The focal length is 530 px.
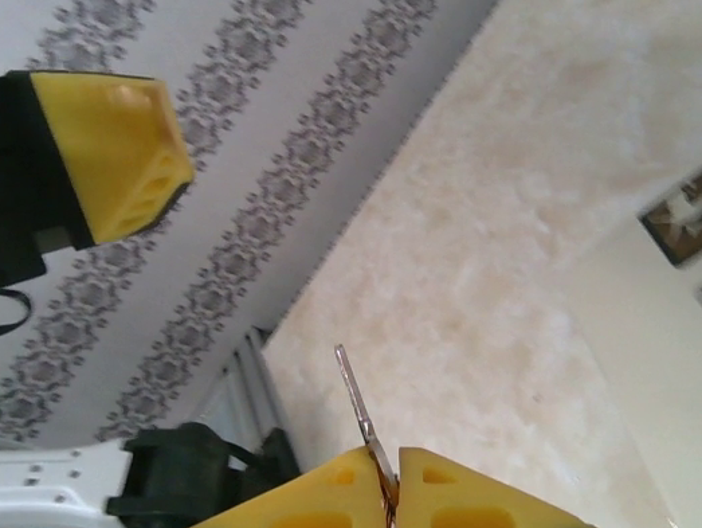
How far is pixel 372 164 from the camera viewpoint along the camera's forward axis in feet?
2.387

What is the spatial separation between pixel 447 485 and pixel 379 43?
0.679 meters

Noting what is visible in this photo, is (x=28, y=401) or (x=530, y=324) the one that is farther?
(x=28, y=401)

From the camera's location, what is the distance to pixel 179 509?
38.0 centimetres

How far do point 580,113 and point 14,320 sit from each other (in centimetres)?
65.9

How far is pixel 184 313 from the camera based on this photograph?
0.713 m

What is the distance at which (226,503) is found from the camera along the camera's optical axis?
1.369 ft

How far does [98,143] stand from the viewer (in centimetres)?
16.7

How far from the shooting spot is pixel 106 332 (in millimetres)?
686

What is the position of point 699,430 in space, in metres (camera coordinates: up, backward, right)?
(-0.058, -0.175, 0.122)

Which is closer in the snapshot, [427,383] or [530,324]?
[530,324]

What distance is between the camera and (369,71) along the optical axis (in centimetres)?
68.5

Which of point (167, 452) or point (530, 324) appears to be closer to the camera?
point (530, 324)

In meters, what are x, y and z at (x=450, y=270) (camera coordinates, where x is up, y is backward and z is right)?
(-0.006, -0.463, 0.088)

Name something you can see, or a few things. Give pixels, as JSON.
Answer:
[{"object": "key", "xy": [361, 409]}]

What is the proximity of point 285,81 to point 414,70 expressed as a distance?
0.568ft

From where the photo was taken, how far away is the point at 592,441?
29.0 centimetres

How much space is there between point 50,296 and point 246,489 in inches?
14.69
